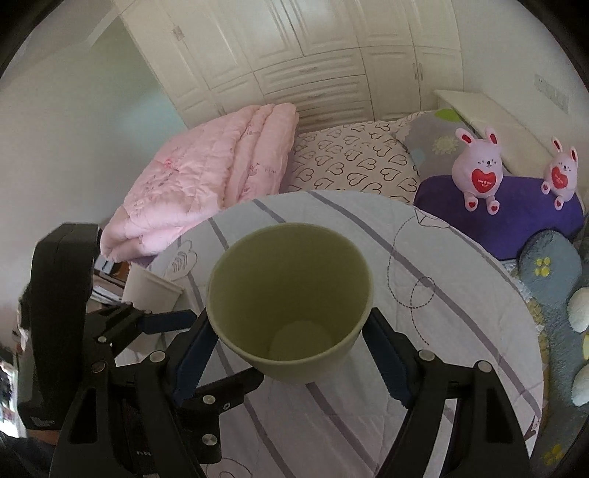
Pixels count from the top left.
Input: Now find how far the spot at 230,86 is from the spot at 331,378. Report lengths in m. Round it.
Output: approximately 1.86 m
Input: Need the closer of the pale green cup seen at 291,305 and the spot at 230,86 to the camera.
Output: the pale green cup seen at 291,305
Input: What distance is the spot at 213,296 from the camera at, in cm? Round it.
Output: approximately 10 cm
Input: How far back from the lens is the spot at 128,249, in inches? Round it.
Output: approximately 34 in
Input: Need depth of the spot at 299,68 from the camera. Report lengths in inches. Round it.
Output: approximately 47 in
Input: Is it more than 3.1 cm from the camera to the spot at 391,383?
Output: yep
